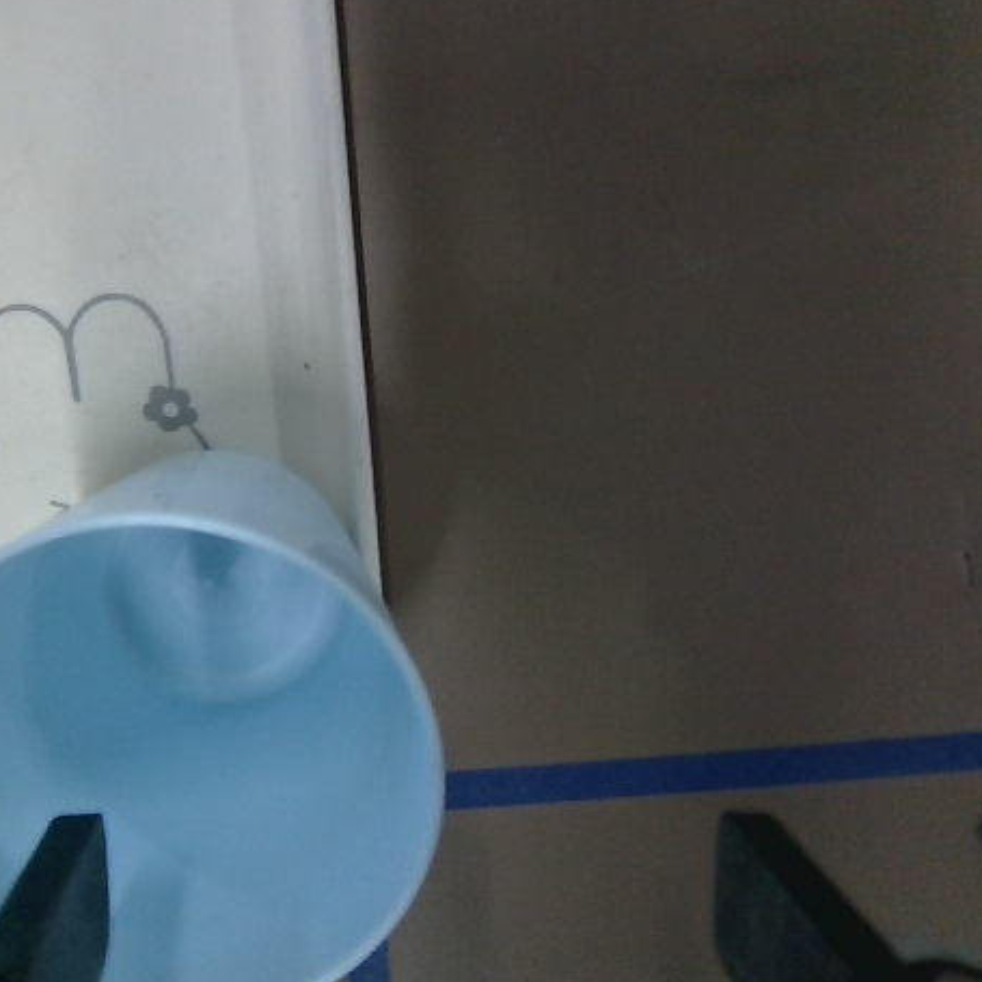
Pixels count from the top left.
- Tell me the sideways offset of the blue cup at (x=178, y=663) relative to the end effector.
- Left 4.9 centimetres
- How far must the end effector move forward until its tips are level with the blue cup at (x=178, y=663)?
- About 5.6 centimetres
